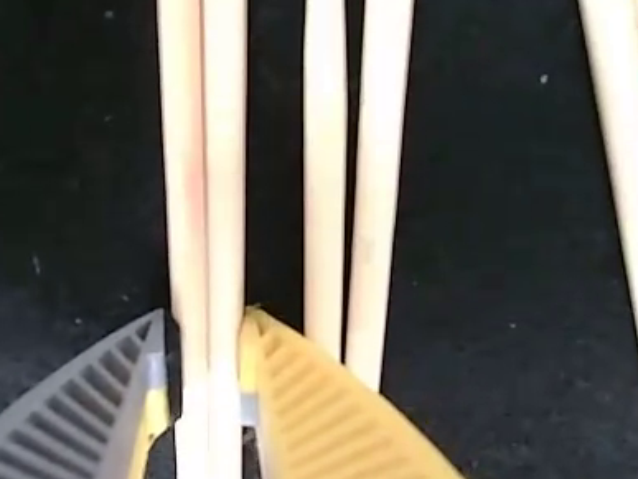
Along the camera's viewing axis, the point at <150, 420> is 107 millimetres out.
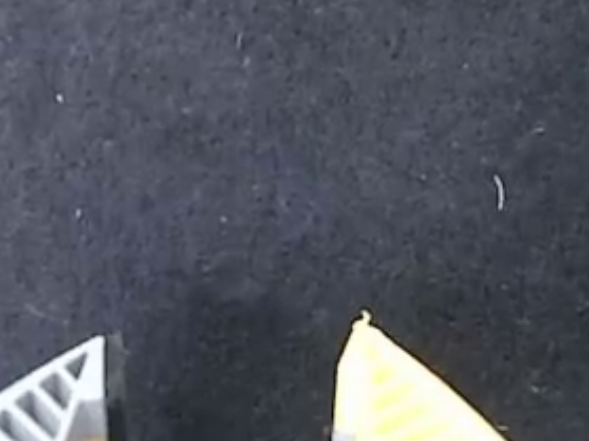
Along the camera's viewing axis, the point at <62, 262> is 144 millimetres out.
